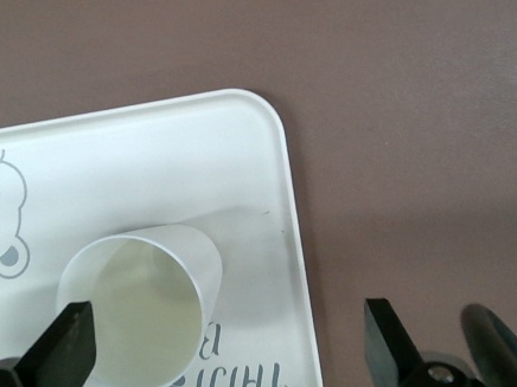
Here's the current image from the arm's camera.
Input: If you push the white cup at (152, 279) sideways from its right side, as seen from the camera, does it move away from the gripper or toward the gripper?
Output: away from the gripper
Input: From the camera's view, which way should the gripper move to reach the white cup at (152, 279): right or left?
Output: left
